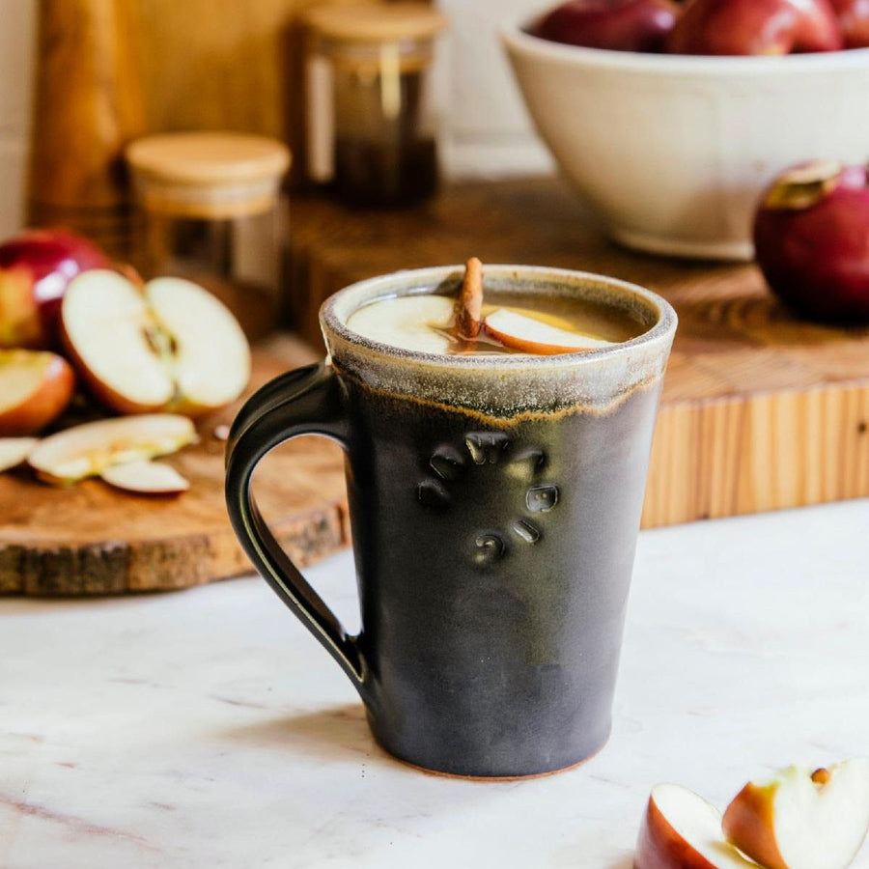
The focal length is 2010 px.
(1) Not the length, the width: how wide is the glass jar located at (213,217) (centimetres)? Round it. Say it as you would aloud.
Solution: eight centimetres
(2) The ceramic mug located at (473,524) width (centimetres)? Round it. Say it as you would aloud.
Solution: eleven centimetres
(3) Which one is more distant from the lens: the ceramic mug located at (473,524) or the apple slice on counter located at (154,343)?
Solution: the apple slice on counter
(4) what is distance of the cinnamon stick located at (470,301) to the camera
In centimetres, please. Round it. Say it as you would aloud.
Solution: fifty-seven centimetres
(5) The glass jar located at (213,217) is how far from the camera (centimetres)? Round it. Say it as you would aloud.
Solution: eighty-six centimetres
